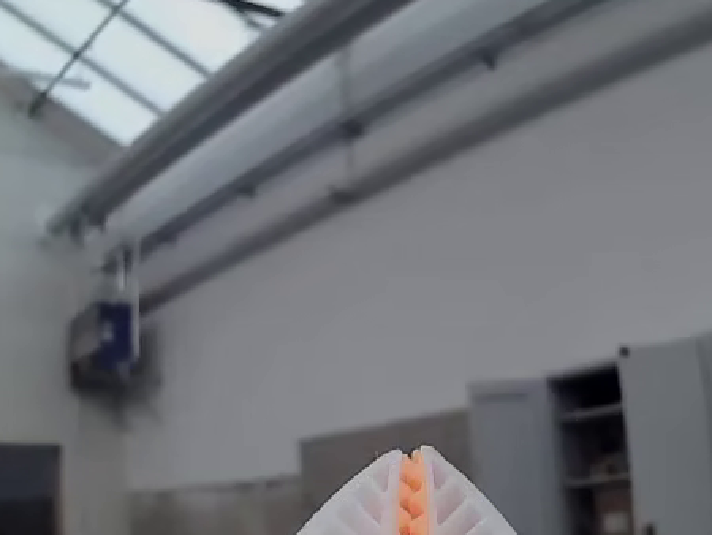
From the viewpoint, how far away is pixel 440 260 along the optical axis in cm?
540.9

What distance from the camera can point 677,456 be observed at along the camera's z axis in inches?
143.10

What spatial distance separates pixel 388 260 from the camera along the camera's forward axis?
5.771 m

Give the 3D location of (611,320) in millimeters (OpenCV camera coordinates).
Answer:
(1335, 268, 4436)

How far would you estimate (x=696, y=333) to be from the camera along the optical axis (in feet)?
13.222

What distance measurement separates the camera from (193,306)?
24.806 ft

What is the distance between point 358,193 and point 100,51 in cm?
278.9

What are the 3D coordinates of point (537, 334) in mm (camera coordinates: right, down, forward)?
(1004, 369, 4790)

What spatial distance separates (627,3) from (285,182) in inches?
122.92

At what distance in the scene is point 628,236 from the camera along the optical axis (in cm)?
442.3

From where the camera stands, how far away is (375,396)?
5.641 m

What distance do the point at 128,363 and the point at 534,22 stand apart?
15.940ft

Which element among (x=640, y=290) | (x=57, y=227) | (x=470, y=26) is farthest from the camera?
(x=57, y=227)

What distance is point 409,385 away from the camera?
5434 millimetres

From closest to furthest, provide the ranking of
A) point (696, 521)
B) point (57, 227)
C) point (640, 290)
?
1. point (696, 521)
2. point (640, 290)
3. point (57, 227)

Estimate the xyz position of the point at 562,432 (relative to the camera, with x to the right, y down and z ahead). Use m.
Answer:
(1.089, 0.868, 4.476)

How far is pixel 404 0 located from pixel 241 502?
402.0cm

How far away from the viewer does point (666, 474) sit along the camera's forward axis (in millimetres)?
3593

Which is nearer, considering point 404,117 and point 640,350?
point 640,350

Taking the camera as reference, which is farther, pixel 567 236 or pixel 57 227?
pixel 57 227

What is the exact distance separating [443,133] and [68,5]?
336.2cm

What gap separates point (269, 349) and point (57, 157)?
3049 millimetres
